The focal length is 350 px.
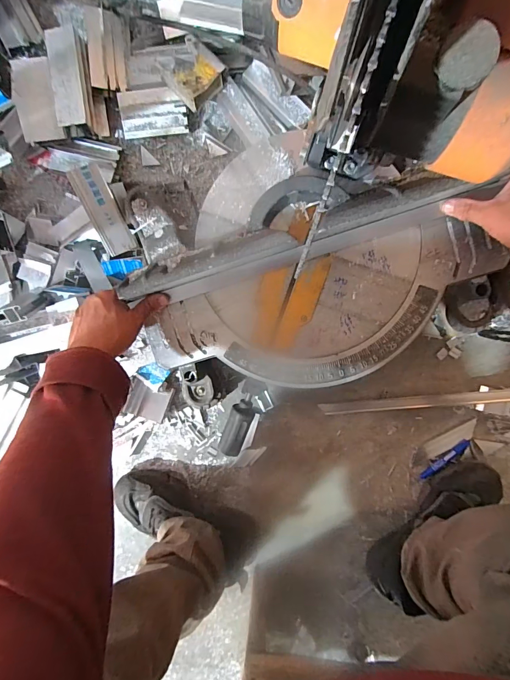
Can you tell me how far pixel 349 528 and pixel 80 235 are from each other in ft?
2.326

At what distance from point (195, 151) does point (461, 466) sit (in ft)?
2.253

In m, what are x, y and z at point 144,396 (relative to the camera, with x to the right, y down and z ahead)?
(-0.197, 0.101, 0.620)

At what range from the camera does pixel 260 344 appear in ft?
1.583

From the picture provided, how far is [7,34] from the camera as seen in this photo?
0.554 m

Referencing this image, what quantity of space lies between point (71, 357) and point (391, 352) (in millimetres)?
389

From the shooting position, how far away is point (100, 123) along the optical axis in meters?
0.569

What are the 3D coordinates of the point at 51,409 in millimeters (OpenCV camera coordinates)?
(-190, 65, 324)

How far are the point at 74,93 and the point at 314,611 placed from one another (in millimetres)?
968

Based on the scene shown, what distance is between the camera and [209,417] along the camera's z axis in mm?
644

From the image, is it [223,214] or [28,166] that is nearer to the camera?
[223,214]

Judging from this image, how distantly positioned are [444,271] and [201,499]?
1.842 ft

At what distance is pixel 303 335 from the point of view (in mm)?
472

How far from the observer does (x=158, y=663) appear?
404 millimetres

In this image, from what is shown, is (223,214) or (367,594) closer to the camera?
(223,214)

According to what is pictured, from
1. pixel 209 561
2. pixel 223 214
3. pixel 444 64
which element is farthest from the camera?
pixel 209 561

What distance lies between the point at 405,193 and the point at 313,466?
471mm

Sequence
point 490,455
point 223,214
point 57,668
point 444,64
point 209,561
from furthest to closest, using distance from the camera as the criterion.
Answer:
point 490,455 → point 209,561 → point 223,214 → point 57,668 → point 444,64

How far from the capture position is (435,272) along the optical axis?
0.448 meters

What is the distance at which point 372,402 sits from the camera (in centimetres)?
60.9

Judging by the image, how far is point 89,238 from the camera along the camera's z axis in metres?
0.598

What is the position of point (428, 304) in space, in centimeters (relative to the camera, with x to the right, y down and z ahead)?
(22.6, -4.6, 45.4)

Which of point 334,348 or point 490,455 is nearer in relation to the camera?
point 334,348
